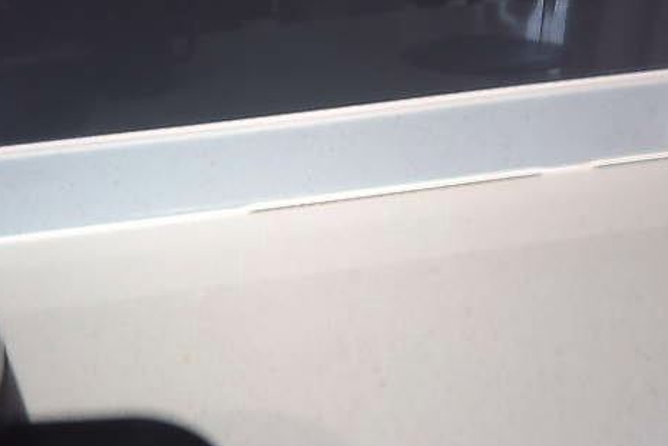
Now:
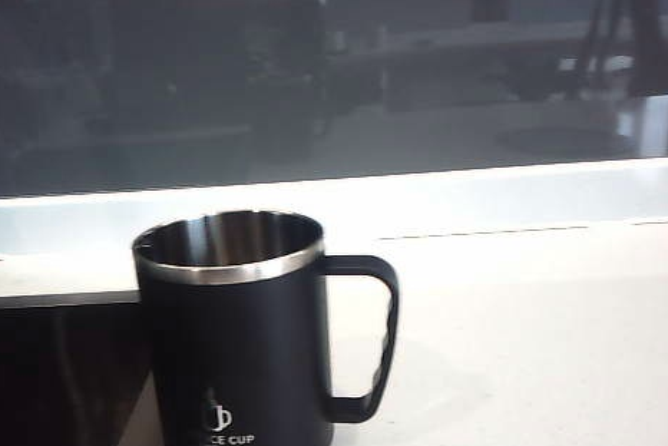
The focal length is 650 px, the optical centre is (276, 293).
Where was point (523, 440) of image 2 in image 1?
out of view
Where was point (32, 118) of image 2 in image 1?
out of view
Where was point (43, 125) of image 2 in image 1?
out of view
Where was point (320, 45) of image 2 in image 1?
out of view
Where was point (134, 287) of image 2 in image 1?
out of view
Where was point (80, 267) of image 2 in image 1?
out of view
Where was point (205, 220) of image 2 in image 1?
out of view
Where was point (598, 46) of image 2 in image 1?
out of view
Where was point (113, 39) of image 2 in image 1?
out of view
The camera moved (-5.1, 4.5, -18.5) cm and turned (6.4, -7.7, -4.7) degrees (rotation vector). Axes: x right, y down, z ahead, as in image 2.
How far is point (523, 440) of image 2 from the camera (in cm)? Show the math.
Same point in image 1: out of view, so can't triangulate
Depth by eye ≈ 31.3 cm
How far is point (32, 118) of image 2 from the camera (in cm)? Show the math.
Same point in image 1: out of view, so can't triangulate
Depth by eye ≈ 59.3 cm
